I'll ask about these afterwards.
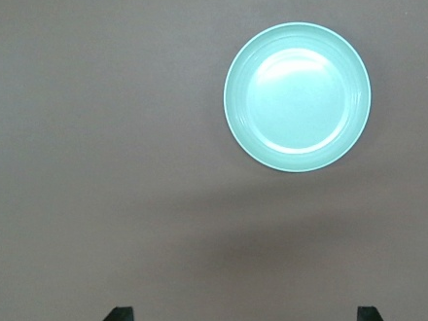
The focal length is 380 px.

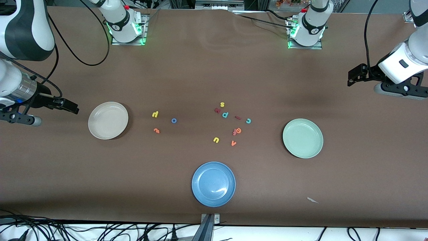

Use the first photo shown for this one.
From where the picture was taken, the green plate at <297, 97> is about 521 mm away.
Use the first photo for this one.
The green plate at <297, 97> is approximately 197 mm in width.
